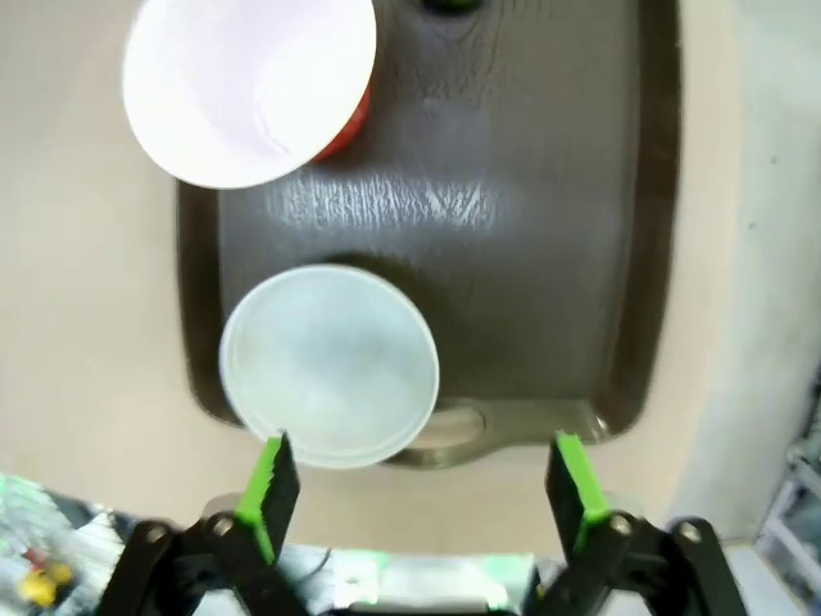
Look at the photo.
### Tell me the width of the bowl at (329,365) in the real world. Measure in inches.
Around 4.6 in across.

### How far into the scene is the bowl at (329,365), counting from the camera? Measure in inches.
It's 10.7 in away.

